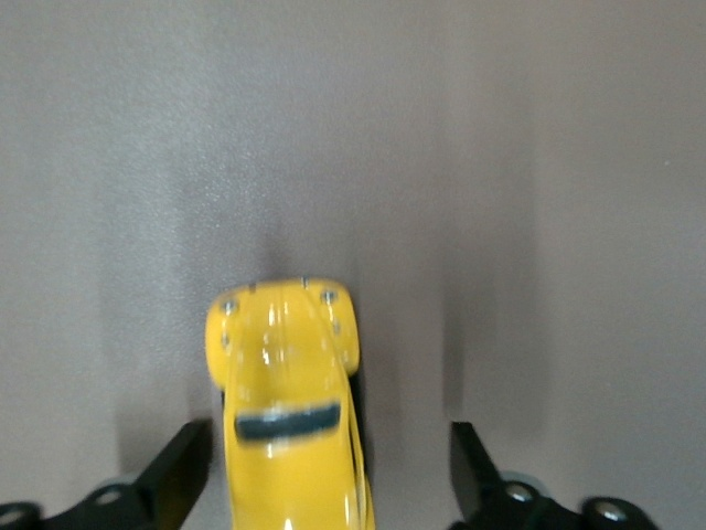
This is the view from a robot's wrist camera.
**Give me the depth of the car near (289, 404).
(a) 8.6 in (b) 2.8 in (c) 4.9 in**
c

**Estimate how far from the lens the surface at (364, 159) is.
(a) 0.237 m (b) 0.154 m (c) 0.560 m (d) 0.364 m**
b

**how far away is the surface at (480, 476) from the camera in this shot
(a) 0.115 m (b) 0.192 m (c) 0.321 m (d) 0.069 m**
a

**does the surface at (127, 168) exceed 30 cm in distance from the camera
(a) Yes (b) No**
b

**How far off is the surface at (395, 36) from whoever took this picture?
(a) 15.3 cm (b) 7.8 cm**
a

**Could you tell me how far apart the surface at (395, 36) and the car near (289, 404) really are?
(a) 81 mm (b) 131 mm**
b

